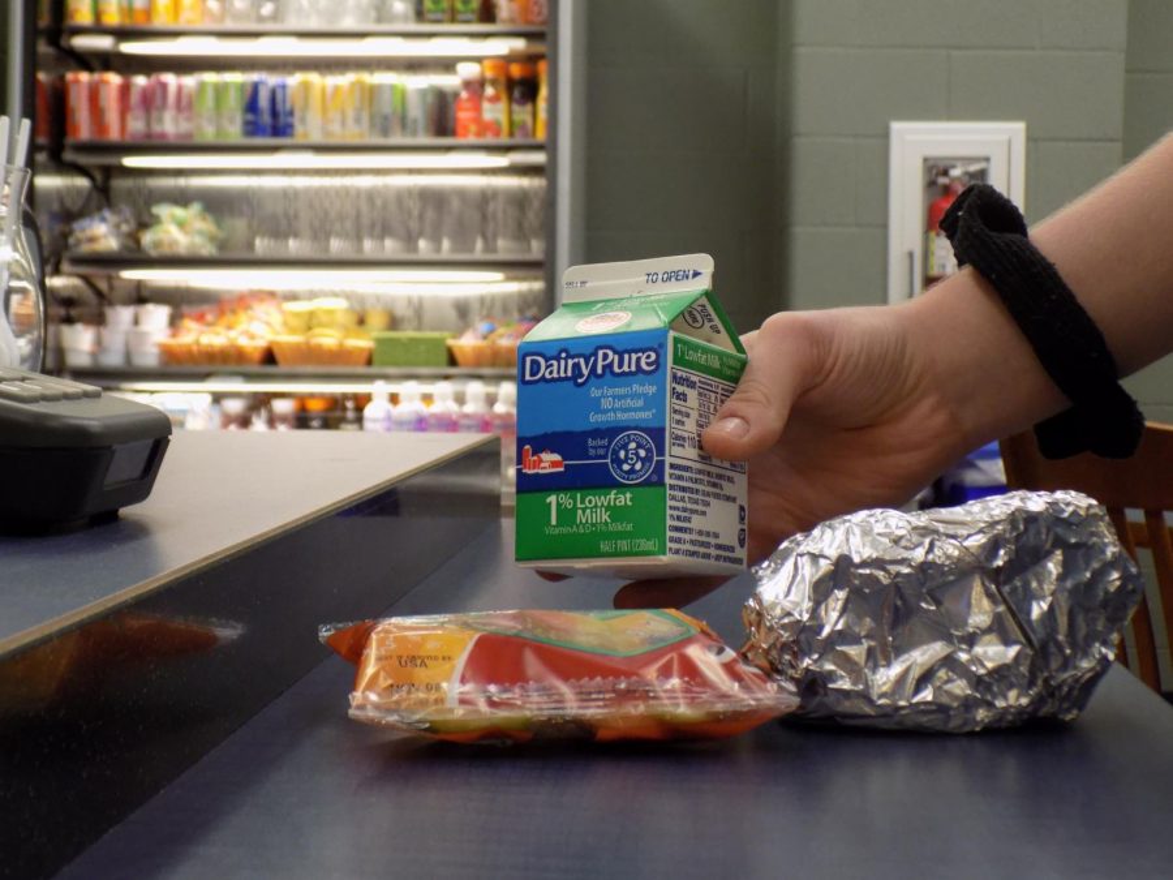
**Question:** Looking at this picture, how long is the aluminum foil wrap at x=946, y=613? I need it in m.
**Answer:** 0.131 m

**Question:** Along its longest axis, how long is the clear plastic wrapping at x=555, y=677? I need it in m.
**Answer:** 0.151 m

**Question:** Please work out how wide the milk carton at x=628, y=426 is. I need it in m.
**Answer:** 0.076 m

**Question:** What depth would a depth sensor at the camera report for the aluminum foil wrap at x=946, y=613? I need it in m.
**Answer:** 0.650 m

